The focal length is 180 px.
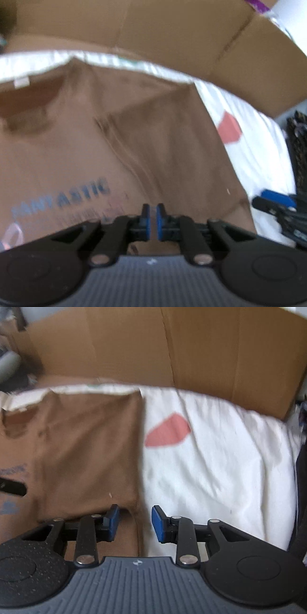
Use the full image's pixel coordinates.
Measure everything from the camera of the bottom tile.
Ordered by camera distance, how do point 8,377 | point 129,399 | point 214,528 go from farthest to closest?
point 8,377 → point 129,399 → point 214,528

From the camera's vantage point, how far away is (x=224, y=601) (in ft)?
0.113

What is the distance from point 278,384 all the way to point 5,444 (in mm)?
527

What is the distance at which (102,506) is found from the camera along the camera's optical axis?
7.46 inches

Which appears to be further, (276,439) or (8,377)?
(8,377)

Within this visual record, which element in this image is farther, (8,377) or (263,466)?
(8,377)

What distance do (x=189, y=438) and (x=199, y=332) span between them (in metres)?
0.176

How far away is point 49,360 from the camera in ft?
1.473

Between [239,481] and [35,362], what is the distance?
749 millimetres

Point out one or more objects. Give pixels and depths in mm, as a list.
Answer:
- bed (223, 460): 218 mm

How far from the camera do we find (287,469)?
188 millimetres

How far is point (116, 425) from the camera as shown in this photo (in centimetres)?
26.9

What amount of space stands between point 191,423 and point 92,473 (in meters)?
0.161

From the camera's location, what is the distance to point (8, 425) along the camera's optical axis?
0.301 metres

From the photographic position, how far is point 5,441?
275 millimetres

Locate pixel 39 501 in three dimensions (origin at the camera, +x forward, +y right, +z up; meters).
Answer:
(0.194, -0.152, -0.055)

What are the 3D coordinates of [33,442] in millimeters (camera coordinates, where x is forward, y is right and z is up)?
(266, -218, 35)

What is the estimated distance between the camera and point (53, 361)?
1.466 feet
